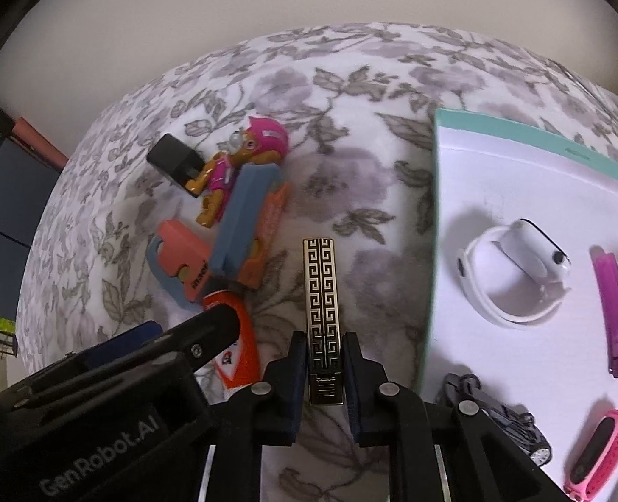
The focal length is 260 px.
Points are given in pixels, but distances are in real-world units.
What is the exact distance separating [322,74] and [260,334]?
0.231 meters

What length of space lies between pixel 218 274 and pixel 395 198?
106 millimetres

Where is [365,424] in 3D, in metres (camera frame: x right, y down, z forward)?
(0.016, 0.050, 0.062)

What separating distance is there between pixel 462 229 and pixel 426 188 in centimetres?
3.3

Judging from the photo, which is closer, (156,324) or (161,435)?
(161,435)

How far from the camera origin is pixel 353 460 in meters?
0.100

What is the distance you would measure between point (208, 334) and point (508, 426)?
129mm

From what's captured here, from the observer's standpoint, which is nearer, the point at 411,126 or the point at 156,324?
the point at 156,324

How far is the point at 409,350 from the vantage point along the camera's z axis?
114mm

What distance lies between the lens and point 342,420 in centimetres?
11.0

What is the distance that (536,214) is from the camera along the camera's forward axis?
0.368 ft

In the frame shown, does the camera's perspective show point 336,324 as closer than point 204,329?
No

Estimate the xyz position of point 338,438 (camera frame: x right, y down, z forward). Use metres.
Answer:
(0.014, 0.094, 0.107)

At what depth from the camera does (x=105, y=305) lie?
19.0 centimetres

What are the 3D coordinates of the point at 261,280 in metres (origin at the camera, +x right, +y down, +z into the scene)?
(-0.028, 0.017, 0.151)

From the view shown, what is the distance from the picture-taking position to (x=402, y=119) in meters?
0.165

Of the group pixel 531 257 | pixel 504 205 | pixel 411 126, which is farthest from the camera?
pixel 411 126

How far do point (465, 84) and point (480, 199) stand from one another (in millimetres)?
128

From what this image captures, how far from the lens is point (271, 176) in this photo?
0.139m

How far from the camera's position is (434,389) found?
101mm

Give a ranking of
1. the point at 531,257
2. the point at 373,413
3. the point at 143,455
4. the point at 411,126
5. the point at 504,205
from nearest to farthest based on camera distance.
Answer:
the point at 143,455
the point at 373,413
the point at 531,257
the point at 504,205
the point at 411,126

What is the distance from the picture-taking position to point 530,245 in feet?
0.277

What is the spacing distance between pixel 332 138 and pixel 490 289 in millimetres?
141
